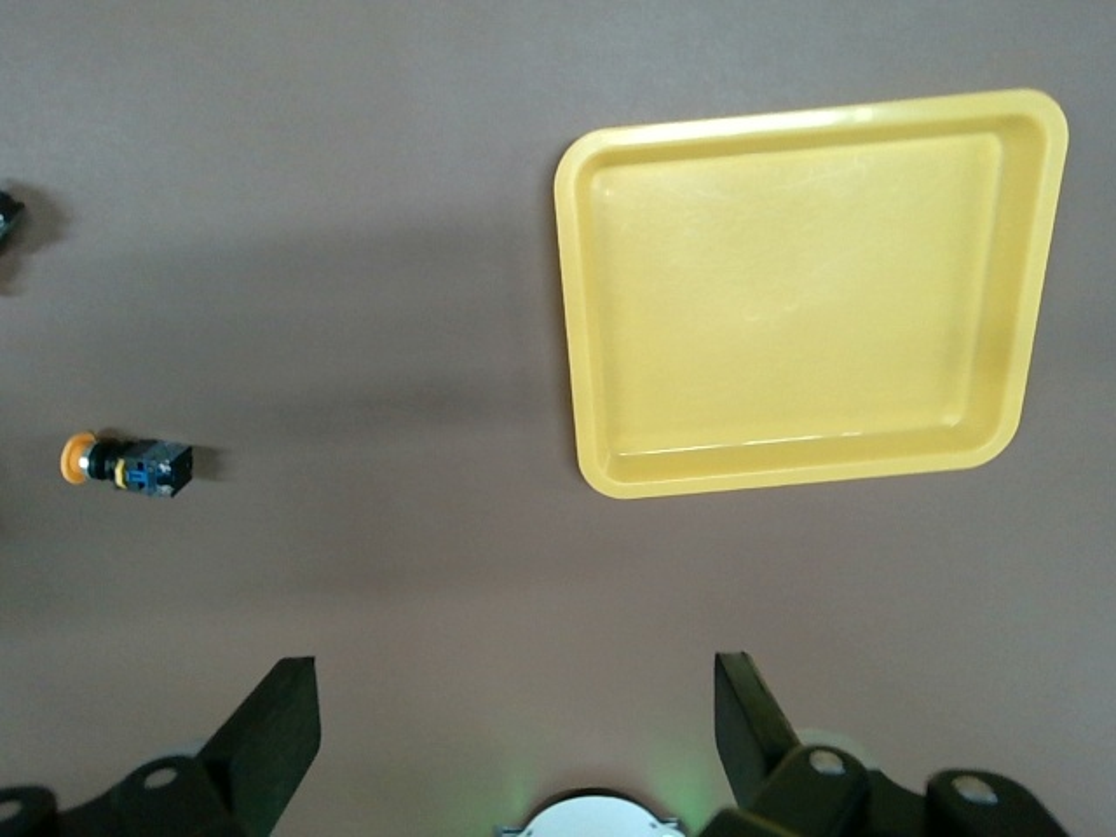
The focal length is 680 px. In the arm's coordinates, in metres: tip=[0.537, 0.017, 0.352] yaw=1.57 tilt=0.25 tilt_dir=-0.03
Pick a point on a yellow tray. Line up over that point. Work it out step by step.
Yellow tray: at (804, 292)
Spot straight below the gripper: (544, 331)
Offset right in the image ~ 0.189 m
Offset up in the image ~ 0.027 m
Image right, in the arm's axes = (cos(yaw), sin(yaw)) = (cos(1.57), sin(1.57)) = (0.001, 1.000)
Image up, in the arm's axes = (-sin(yaw), cos(yaw)) = (-1.000, 0.001)
Move = offset right * image right + offset up * image up = 0.189 * (0.001, 1.000) + 0.027 * (-1.000, 0.001) = (-0.027, 0.189) m
Goal = tip + move = (0.537, 0.017) + (-0.027, 0.189) = (0.510, 0.206) m
Distance to move = sqrt((-0.027)**2 + 0.189**2) = 0.191 m
Lined up before the move (within 0.02 m)? 0.191 >= 0.02, so no
